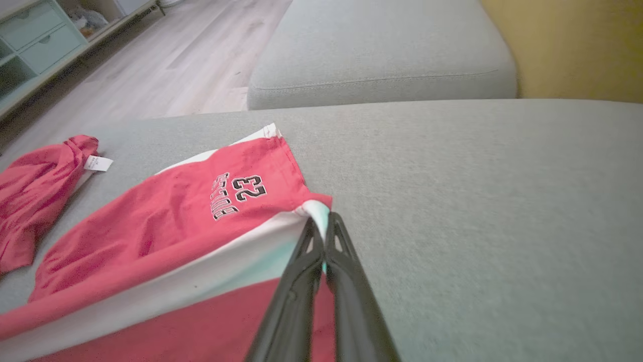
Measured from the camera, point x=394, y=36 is 49.5 cm away.
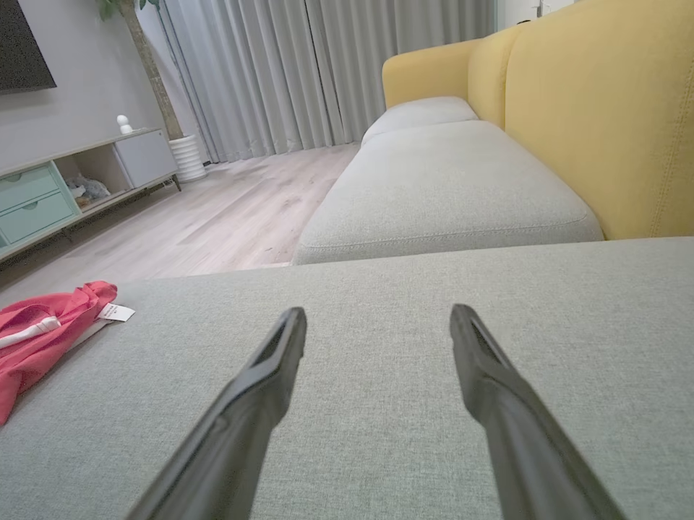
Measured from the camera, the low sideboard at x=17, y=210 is 191.7 cm away.
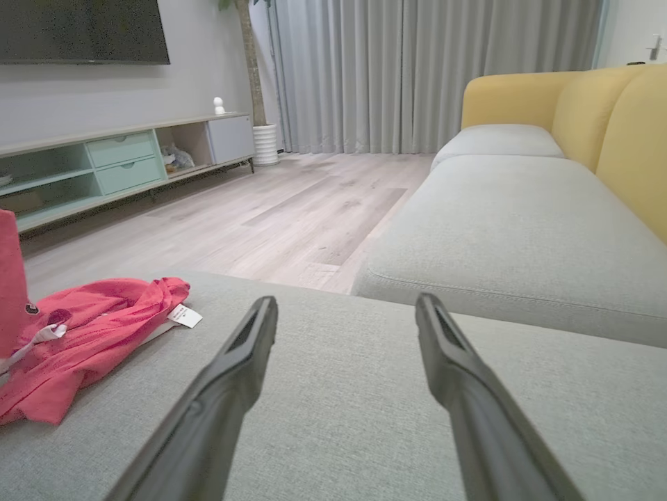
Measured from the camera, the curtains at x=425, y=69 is 336.2 cm away.
